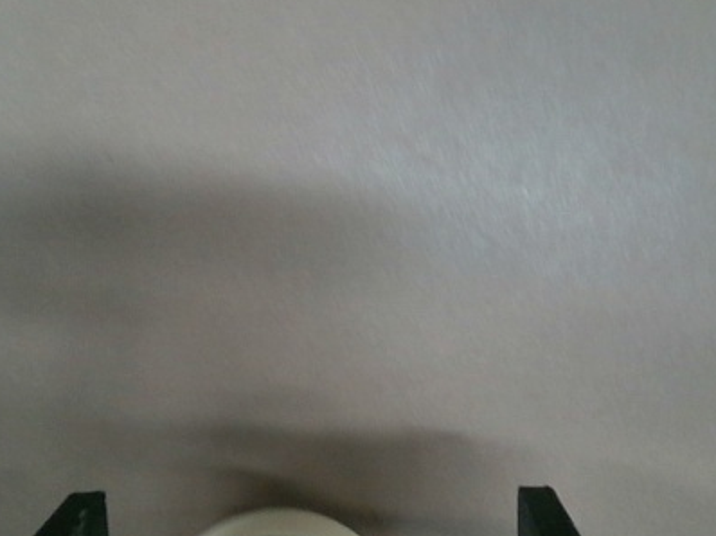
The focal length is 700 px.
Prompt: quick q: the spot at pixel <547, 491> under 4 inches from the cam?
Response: nope

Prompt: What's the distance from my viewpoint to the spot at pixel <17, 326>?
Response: 6.9 inches

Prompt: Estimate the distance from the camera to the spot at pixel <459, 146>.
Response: 6.9 inches

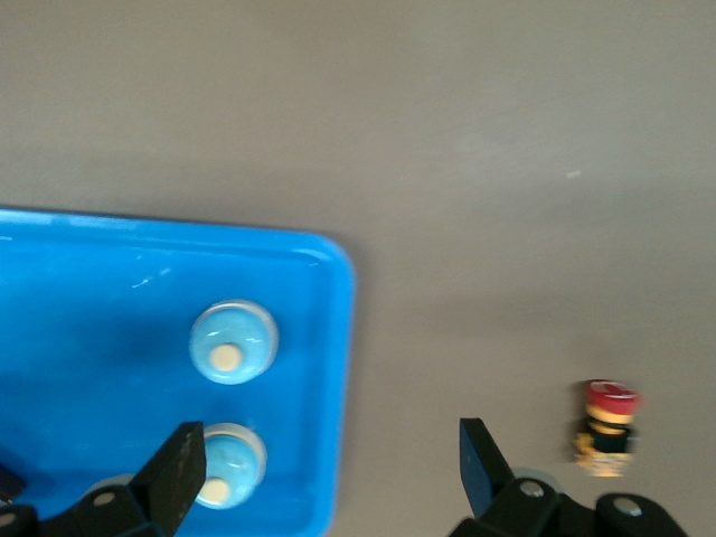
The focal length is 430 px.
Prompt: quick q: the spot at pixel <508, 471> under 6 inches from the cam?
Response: yep

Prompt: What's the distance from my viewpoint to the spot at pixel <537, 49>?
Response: 13.0 inches

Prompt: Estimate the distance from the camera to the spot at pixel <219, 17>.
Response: 12.1 inches

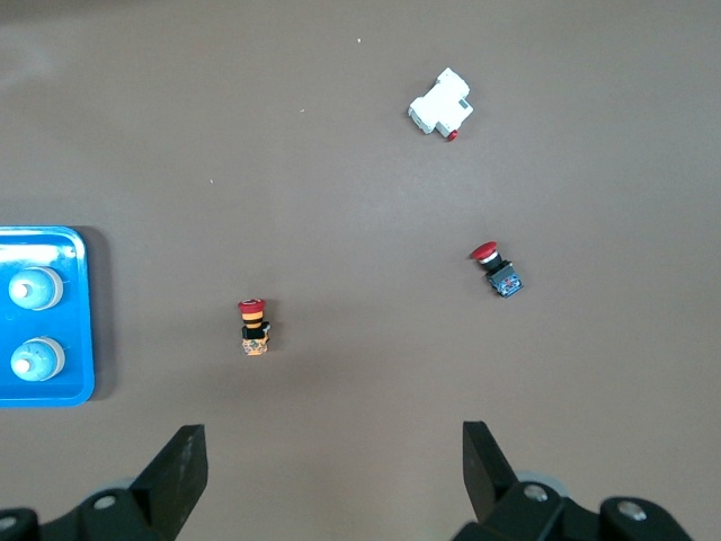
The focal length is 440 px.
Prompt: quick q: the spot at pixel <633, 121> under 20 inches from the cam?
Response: nope

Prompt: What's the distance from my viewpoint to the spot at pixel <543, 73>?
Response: 24.5 inches

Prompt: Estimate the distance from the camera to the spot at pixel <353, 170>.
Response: 25.0 inches

